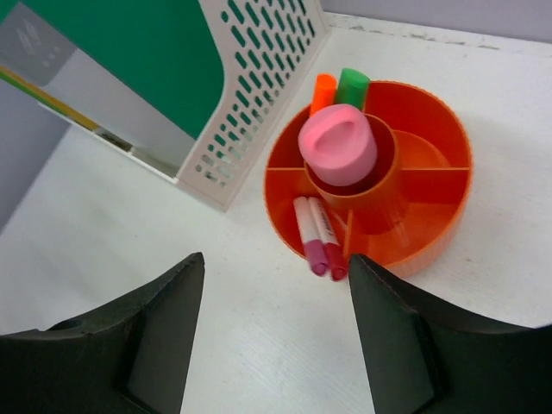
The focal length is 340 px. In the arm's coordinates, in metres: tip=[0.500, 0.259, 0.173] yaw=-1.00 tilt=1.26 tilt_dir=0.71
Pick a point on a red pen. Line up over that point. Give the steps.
Red pen: pixel (338, 265)
Going straight down, the gripper lands at: (357, 305)
Error right in the image ≈ 0.009 m, ignoring height (the point only appears left of the landing spot because of the viewpoint)
Error up in the image ≈ 0.014 m
Image right, in the arm's axes = (cos(yaw), sin(yaw)) = (cos(-1.00), sin(-1.00)) = (0.540, -0.841)
Image up, in the arm's axes = (-sin(yaw), cos(yaw)) = (0.841, 0.540)
Move = error right · image right + error up · image up = 0.009 · (0.540, -0.841) + 0.014 · (0.841, 0.540) = (0.017, 0.000) m
Goal = tip + move = (0.500, 0.259) + (0.017, 0.000) = (0.517, 0.259) m
Length of the move = √(0.017² + 0.000²) = 0.017 m
Lined up already (within 0.02 m)? 0.017 < 0.02, so yes
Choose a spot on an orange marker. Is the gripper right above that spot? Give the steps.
Orange marker: pixel (326, 84)
Going straight down, the gripper lands at: (357, 305)
Error right in the image ≈ 0.015 m, ignoring height (the point only appears left of the landing spot because of the viewpoint)
Error up in the image ≈ 0.147 m
Image right, in the arm's axes = (cos(yaw), sin(yaw)) = (cos(-1.00), sin(-1.00)) = (0.540, -0.841)
Image up, in the arm's axes = (-sin(yaw), cos(yaw)) = (0.841, 0.540)
Move = error right · image right + error up · image up = 0.015 · (0.540, -0.841) + 0.147 · (0.841, 0.540) = (0.132, 0.067) m
Goal = tip + move = (0.500, 0.259) + (0.132, 0.067) = (0.632, 0.326) m
Length of the move = √(0.132² + 0.067²) = 0.148 m
Lined up (within 0.02 m)? 0.148 ≥ 0.02, so no
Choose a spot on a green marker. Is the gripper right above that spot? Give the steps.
Green marker: pixel (354, 84)
Going straight down, the gripper lands at: (357, 305)
Error right in the image ≈ 0.034 m
Error up in the image ≈ 0.143 m
Image right, in the arm's axes = (cos(yaw), sin(yaw)) = (cos(-1.00), sin(-1.00)) = (0.540, -0.841)
Image up, in the arm's axes = (-sin(yaw), cos(yaw)) = (0.841, 0.540)
Move = error right · image right + error up · image up = 0.034 · (0.540, -0.841) + 0.143 · (0.841, 0.540) = (0.139, 0.049) m
Goal = tip + move = (0.500, 0.259) + (0.139, 0.049) = (0.639, 0.308) m
Length of the move = √(0.139² + 0.049²) = 0.147 m
Lined up (within 0.02 m)? 0.147 ≥ 0.02, so no
